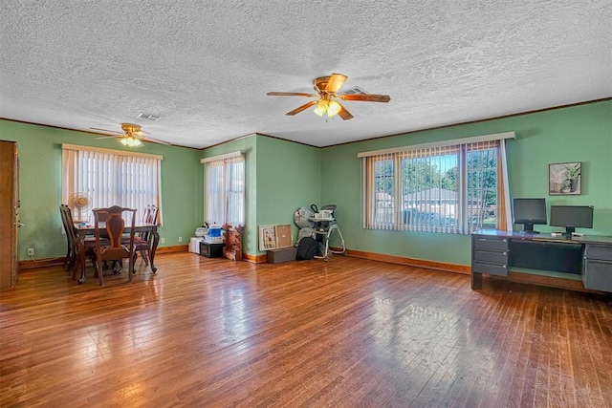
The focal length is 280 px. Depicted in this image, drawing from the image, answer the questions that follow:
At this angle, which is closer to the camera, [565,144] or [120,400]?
[120,400]

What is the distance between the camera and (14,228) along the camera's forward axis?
3.88 meters

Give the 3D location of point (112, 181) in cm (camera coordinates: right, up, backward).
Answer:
(-398, 47, -583)

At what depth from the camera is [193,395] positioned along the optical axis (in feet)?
5.66

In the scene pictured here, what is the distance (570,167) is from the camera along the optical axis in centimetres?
395

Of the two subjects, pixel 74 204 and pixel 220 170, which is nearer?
pixel 74 204

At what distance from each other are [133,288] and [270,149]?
11.3 ft

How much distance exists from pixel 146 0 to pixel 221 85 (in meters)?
1.40

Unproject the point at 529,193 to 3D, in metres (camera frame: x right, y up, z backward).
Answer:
(3.37, 0.16, -4.28)

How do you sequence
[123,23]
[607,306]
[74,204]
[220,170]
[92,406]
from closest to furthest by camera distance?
[92,406], [123,23], [607,306], [74,204], [220,170]

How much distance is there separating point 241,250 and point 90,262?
9.15ft

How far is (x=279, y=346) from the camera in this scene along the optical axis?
2.34m

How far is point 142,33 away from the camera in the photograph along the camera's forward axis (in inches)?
89.9

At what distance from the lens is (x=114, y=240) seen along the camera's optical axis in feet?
13.5

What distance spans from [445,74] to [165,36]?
8.92ft

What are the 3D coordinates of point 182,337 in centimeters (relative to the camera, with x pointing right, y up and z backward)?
(-108, -117, -248)

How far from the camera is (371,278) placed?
4477 mm

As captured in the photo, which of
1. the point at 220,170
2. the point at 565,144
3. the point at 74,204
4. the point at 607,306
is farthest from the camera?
the point at 220,170

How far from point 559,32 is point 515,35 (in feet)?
1.03

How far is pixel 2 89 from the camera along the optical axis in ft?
11.1

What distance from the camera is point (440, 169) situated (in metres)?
5.10

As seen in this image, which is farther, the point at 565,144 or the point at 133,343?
the point at 565,144

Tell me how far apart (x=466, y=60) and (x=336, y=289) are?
302cm
